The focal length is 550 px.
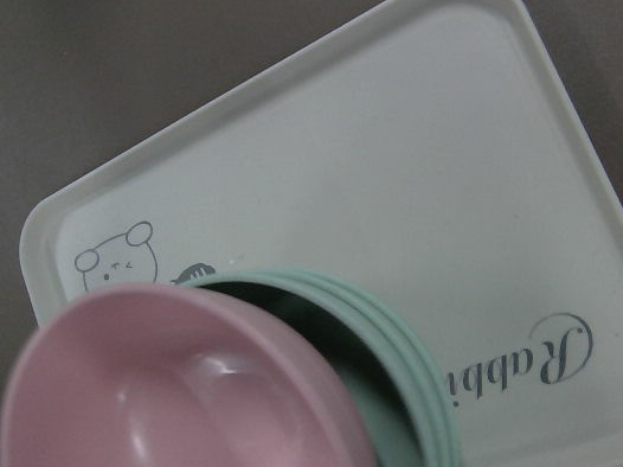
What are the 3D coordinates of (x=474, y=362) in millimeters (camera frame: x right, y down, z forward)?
(73, 58, 246)

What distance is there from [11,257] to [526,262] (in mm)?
306

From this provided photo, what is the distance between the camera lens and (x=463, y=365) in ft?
0.81

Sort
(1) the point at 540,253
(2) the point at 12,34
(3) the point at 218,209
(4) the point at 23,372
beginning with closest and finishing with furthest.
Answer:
(4) the point at 23,372 < (1) the point at 540,253 < (3) the point at 218,209 < (2) the point at 12,34

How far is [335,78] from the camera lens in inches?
10.62

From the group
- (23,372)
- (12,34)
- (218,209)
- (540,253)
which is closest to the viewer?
(23,372)

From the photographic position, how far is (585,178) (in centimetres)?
22.9

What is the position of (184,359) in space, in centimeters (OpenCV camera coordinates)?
(-5.4, 5.4, 23.5)

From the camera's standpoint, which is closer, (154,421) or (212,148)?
(154,421)

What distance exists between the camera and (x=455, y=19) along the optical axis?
24.9 cm

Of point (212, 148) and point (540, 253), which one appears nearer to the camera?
point (540, 253)

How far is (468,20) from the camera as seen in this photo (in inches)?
9.71

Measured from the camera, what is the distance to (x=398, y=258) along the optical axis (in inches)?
10.17

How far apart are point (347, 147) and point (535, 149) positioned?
0.281 ft

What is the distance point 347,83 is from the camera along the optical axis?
0.27 metres

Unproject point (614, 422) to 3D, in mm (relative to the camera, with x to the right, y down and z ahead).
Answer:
(125, 78, 226)

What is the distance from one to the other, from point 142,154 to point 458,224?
0.579ft

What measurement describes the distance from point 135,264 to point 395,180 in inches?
6.15

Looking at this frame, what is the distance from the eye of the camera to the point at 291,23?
0.916 feet

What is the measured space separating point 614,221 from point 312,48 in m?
0.16

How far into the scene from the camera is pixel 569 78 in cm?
23.3

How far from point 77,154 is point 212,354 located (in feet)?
0.56
